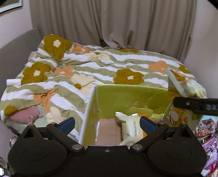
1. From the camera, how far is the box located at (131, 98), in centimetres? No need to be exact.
28 cm
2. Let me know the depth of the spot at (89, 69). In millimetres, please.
808 mm
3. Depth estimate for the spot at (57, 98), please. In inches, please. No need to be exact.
22 in
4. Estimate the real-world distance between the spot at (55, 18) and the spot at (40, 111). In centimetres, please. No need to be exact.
113 cm
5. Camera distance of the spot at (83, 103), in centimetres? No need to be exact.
56 cm
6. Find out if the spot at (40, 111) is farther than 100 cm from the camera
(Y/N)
N
